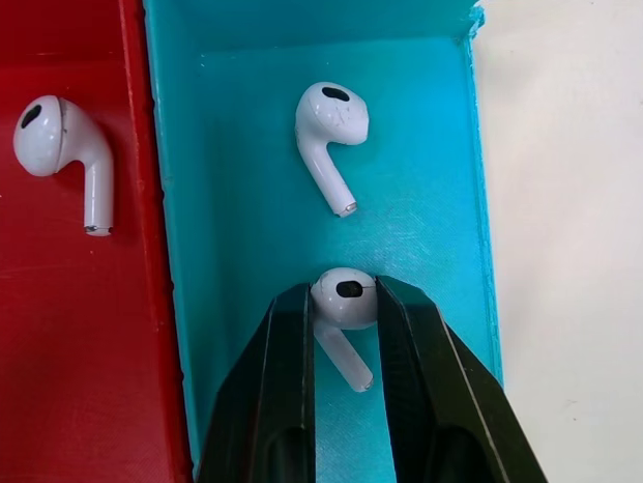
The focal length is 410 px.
Operator: I want to know how far pixel (626, 15) is from the camera.
A. 5.7 cm B. 11.7 cm
Robot: B
Operator: distance from pixel (242, 113) to pixel (626, 15)?
A. 11.3 cm B. 24.1 cm
Robot: A
Operator: From this vantage point, how far off is pixel (275, 372)?
A. 6.6 cm B. 3.3 cm C. 1.6 cm D. 0.8 cm
Robot: A
